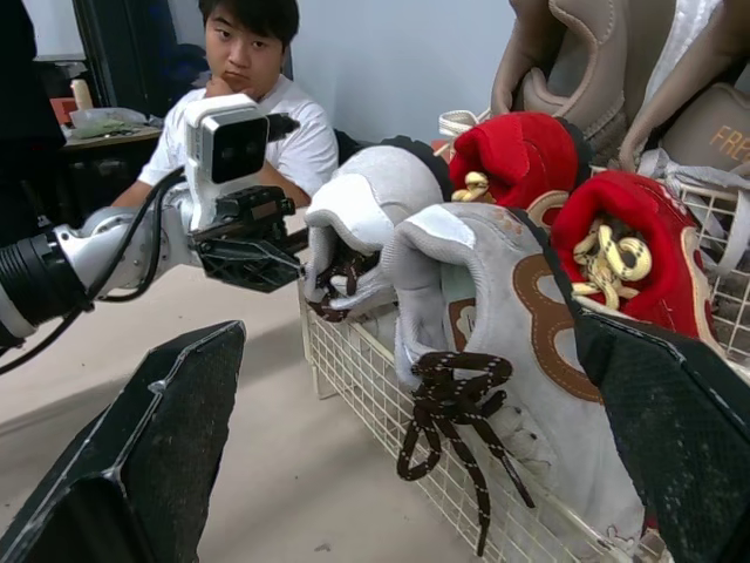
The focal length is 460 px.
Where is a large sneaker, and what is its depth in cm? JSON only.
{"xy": [488, 363], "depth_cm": 14.9}
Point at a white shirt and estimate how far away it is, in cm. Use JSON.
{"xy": [306, 157], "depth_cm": 91.6}
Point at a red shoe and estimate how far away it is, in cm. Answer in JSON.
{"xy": [645, 275], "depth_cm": 17.5}
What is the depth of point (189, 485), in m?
0.072
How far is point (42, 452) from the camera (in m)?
0.313
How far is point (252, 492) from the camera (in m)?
0.282
